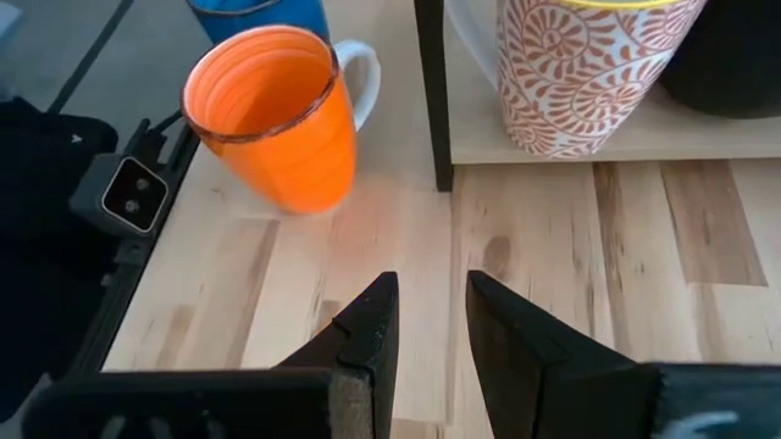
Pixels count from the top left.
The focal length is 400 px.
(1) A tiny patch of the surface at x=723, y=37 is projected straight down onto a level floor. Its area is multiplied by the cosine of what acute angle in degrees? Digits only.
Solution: 89
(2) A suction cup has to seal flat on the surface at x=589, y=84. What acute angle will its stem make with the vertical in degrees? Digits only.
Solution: 86
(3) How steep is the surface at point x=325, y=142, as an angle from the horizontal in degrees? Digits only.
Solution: 89
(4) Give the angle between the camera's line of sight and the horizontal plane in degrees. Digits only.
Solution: 60
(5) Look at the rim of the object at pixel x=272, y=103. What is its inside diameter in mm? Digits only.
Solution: 80
